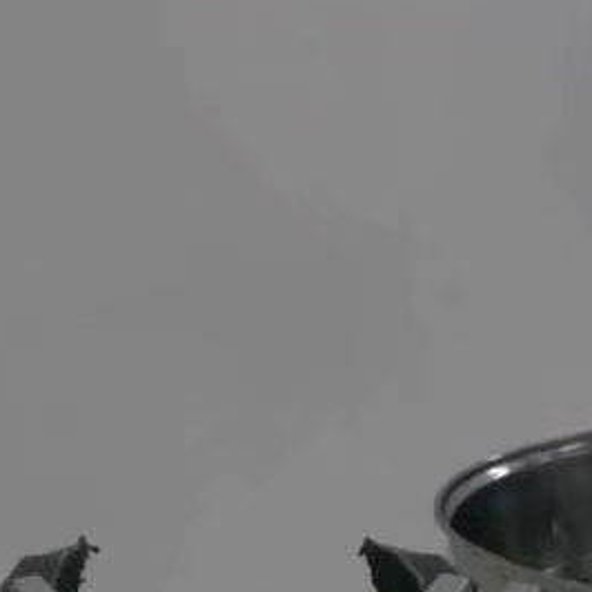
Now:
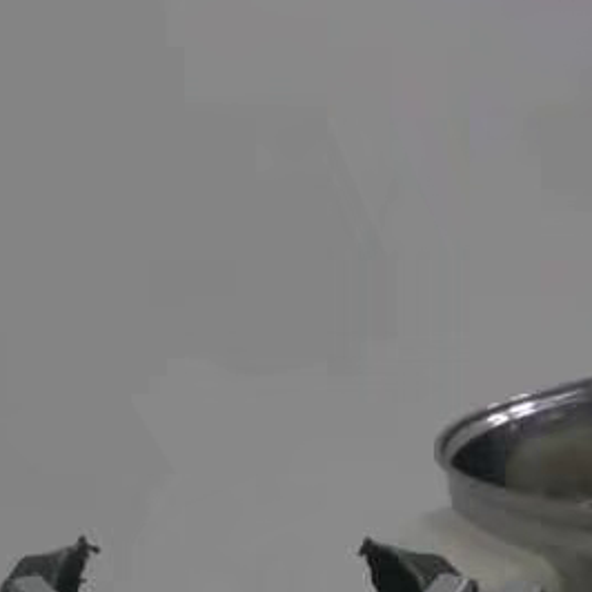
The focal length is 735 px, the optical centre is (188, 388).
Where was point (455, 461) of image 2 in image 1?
[454, 522]
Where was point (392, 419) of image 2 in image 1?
[397, 456]
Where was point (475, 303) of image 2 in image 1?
[482, 342]
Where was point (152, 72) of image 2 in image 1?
[163, 105]
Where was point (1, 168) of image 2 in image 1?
[10, 197]
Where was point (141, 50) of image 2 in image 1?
[152, 83]
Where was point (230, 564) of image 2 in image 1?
out of view
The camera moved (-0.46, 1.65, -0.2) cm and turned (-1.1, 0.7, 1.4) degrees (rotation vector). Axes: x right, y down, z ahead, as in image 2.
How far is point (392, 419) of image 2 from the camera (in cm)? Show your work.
In image 1: (397, 456)
Lens distortion: small
Corrected for the turn = (397, 456) rotated by (1.1, -0.7, -1.4) degrees = (388, 437)
Disparity in y = 437 - 419 = 18 px
Pixels from centre = 437 - 388 = 49 px
Depth = (focal length × move down - pixels from centre × move ahead) / disparity = (735 × 1.65 - 49 × (-0.2)) / 18 = (1212.75 - (-9.8)) / 18 = 1222.55 / 18 = 67.9 cm
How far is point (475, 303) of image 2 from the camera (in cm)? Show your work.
In image 1: (482, 342)
Lens distortion: small
Corrected for the turn = (482, 342) rotated by (1.1, -0.7, -1.4) degrees = (471, 321)
Disparity in y = 321 - 303 = 18 px
Pixels from centre = 321 - 388 = -67 px
Depth = (focal length × move down - pixels from centre × move ahead) / disparity = (735 × 1.65 - (-67) × (-0.2)) / 18 = (1212.75 - 13.4) / 18 = 1199.35 / 18 = 66.6 cm
